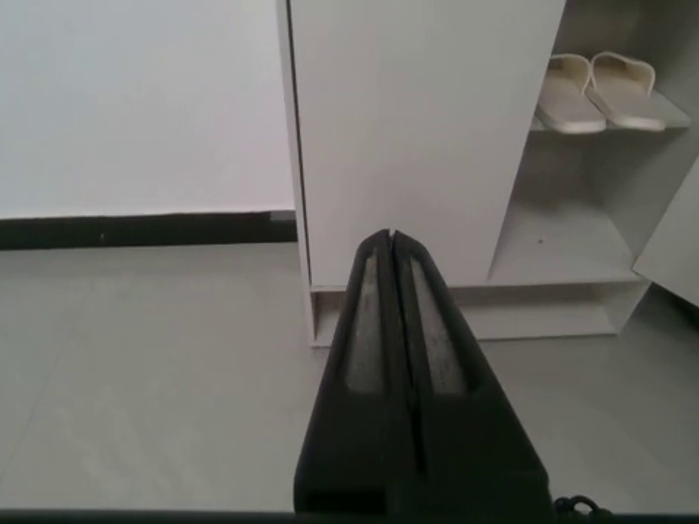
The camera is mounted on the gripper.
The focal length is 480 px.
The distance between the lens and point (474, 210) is 53.8 cm.
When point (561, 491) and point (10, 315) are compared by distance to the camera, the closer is point (561, 491).
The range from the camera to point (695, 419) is 65.4 cm.
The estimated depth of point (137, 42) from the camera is 64.6 cm.
